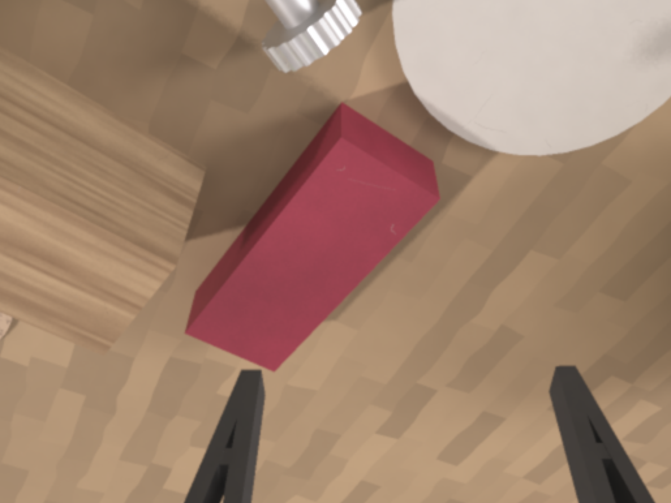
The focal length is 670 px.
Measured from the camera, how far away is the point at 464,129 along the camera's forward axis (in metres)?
0.22

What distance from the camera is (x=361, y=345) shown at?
11.48 inches

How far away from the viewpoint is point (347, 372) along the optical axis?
0.993 ft

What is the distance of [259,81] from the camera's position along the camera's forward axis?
0.21m

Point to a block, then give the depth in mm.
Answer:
[313,240], 225 mm

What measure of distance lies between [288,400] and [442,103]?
16.7 cm

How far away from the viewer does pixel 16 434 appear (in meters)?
0.33

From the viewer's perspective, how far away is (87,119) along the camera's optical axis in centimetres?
21.2

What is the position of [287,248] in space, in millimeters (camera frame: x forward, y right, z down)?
(227, -16, -1)

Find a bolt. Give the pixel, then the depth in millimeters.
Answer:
[292, 1], 177 millimeters

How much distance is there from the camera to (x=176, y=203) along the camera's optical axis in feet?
0.69

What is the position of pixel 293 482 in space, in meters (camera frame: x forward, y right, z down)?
(0.360, -0.022, 0.124)

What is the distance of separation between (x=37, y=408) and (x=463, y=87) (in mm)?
245

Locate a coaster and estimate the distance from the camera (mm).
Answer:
[555, 29], 196 mm

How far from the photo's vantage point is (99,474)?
35.5cm
